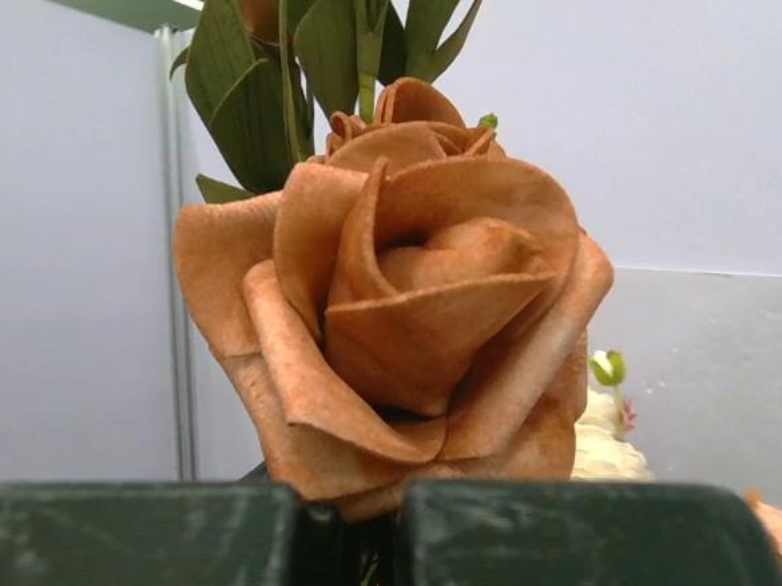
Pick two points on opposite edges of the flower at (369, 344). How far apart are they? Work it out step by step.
True span: about 4.7 cm
Edge pixels: (251, 415), (577, 222)
Span in pixels = sqrt((577 - 251)^2 + (415 - 222)^2) = 379 px
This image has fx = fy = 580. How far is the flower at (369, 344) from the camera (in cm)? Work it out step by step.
Depth = focal length * true span / span in pixels = 580 * 4.7 / 379 = 7.2 cm
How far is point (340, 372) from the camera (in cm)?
7.5
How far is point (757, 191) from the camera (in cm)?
51.8
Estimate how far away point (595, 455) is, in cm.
40.7
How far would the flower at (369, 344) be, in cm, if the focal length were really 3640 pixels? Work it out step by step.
Depth = focal length * true span / span in pixels = 3640 * 4.7 / 379 = 45.1 cm
